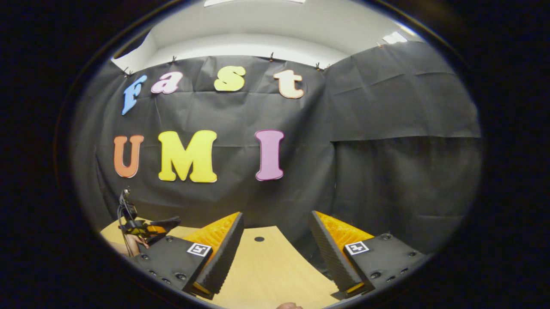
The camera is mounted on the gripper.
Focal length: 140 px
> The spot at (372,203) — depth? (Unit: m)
Approx. 0.636 m
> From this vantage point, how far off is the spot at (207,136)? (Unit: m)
Approx. 0.691 m
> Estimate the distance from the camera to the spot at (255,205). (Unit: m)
Approx. 0.794 m
